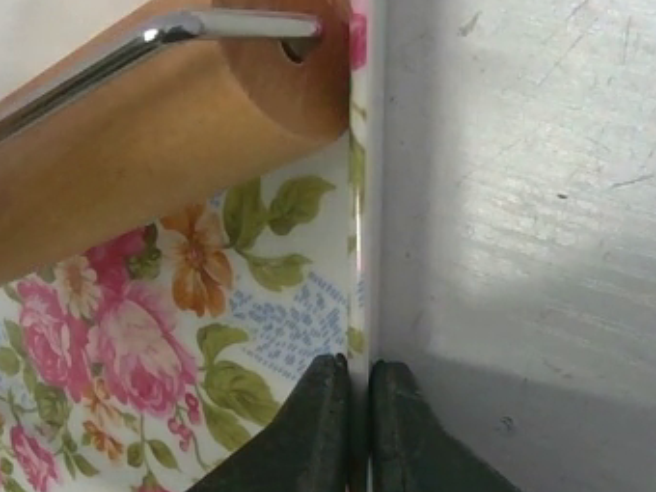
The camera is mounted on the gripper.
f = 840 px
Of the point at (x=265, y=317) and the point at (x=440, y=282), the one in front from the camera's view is the point at (x=440, y=282).
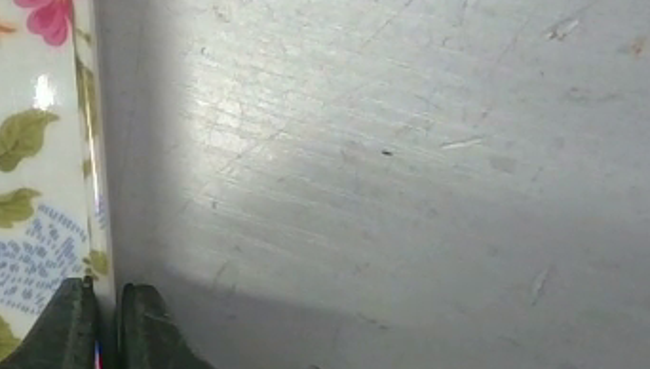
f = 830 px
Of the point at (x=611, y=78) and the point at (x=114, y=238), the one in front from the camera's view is the point at (x=611, y=78).
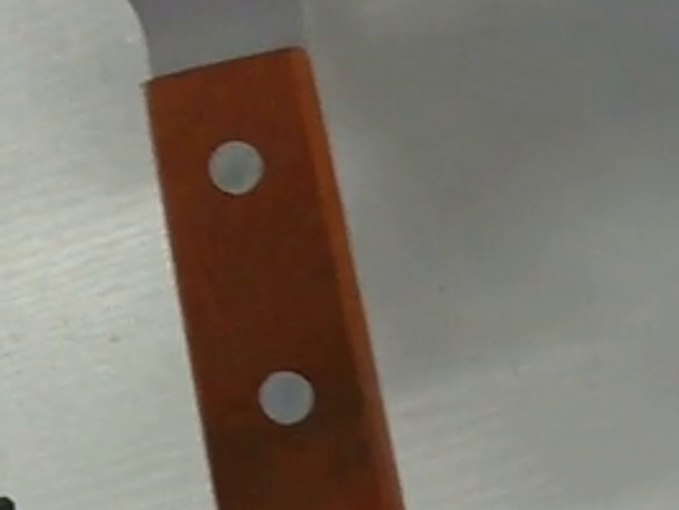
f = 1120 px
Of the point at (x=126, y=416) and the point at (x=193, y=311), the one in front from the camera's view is the point at (x=193, y=311).
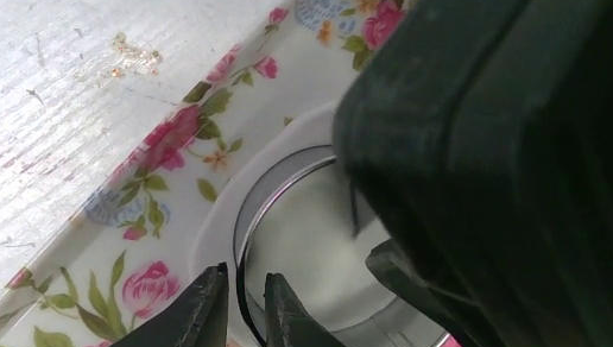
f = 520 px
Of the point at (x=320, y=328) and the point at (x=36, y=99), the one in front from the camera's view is the point at (x=320, y=328).
